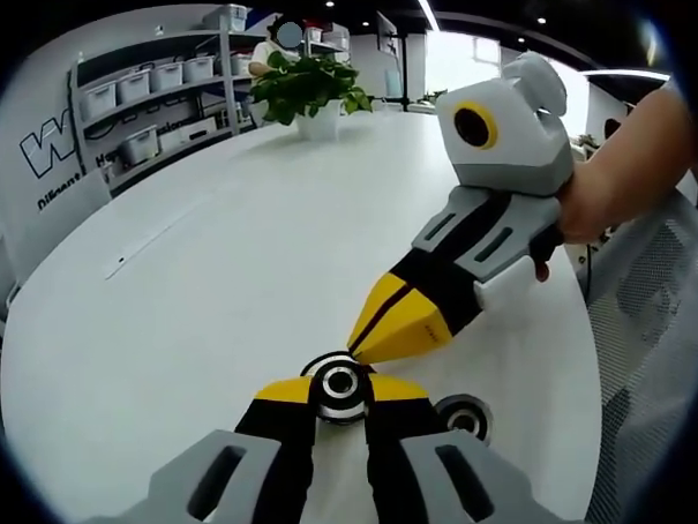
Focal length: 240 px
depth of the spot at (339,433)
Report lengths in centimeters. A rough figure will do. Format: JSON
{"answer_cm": 12}
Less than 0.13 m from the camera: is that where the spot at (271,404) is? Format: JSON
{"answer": true}
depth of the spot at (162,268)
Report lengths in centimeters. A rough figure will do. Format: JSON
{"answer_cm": 23}
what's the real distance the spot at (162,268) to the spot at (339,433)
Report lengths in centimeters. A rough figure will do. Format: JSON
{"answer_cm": 27}
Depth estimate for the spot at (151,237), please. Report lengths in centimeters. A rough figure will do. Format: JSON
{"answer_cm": 29}
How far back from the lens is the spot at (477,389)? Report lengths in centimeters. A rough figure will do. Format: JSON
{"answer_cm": 13}
